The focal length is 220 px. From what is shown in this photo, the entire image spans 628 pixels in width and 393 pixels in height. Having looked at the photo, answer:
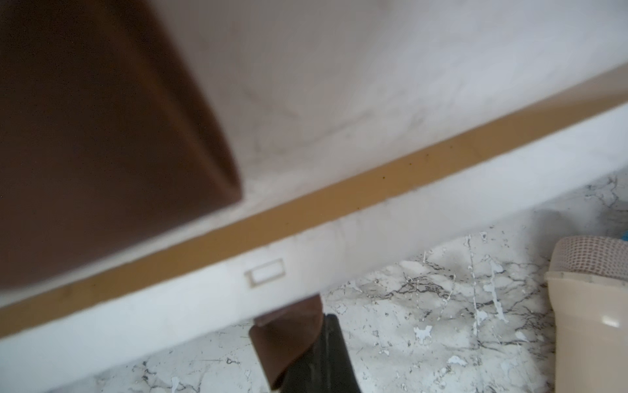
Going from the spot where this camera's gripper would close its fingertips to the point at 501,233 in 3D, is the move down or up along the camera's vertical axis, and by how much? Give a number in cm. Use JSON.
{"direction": "up", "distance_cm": 2.4}

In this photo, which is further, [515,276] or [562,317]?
[515,276]

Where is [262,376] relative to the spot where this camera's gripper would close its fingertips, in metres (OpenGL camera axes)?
(-0.043, -0.077, -0.076)

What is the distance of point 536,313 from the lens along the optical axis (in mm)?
171

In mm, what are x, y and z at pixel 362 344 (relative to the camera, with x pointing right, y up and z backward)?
(36, -106, -173)

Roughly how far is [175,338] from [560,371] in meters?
0.232

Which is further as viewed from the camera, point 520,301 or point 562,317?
point 520,301

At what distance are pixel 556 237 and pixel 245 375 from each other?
0.916ft

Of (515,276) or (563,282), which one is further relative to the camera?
(515,276)

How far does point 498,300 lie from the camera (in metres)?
0.176

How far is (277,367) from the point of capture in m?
0.064

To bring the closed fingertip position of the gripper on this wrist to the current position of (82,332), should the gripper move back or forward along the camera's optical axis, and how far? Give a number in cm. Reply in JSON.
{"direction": "back", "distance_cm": 3.7}

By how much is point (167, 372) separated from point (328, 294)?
0.141 m

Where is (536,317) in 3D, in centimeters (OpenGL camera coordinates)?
(17.1, -8.5, -17.0)

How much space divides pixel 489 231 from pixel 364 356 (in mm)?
146

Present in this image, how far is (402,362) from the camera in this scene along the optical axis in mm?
167

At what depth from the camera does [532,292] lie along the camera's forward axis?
0.176 m

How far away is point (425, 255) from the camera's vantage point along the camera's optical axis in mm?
190

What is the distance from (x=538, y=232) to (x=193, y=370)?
0.308 metres

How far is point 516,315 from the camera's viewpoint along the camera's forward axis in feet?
0.563

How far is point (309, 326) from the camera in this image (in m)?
0.070

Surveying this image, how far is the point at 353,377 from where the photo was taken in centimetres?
6.2

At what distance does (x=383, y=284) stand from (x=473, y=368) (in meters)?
0.082

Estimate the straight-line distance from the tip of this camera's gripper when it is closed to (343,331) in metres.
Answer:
0.096

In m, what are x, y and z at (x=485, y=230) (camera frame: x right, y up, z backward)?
(0.148, -0.025, -0.193)
